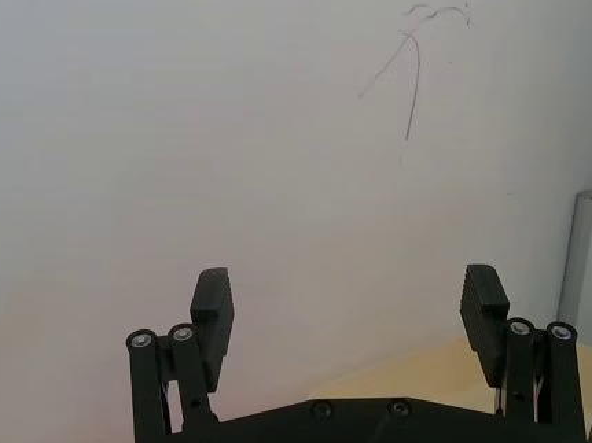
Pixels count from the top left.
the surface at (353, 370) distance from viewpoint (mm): 608
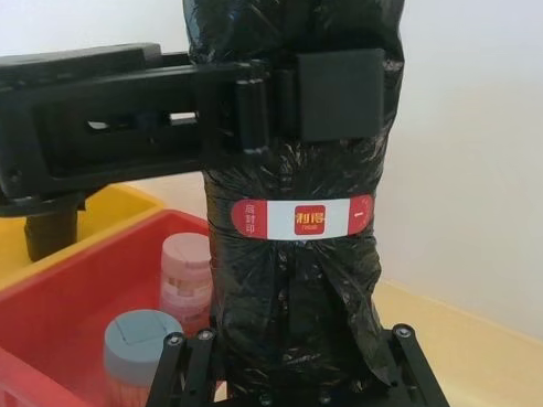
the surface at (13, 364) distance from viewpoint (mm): 252
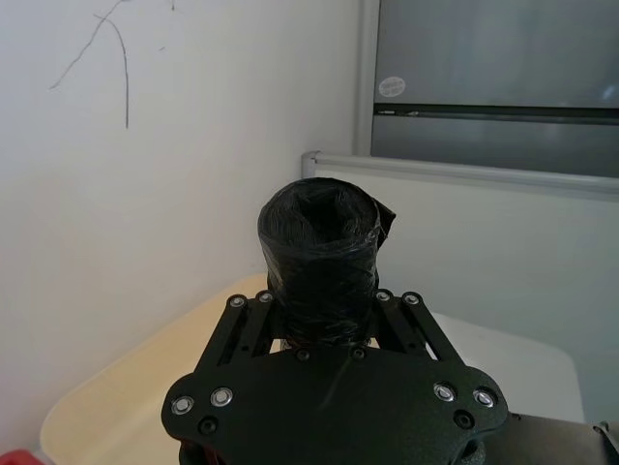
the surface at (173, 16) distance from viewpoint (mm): 426
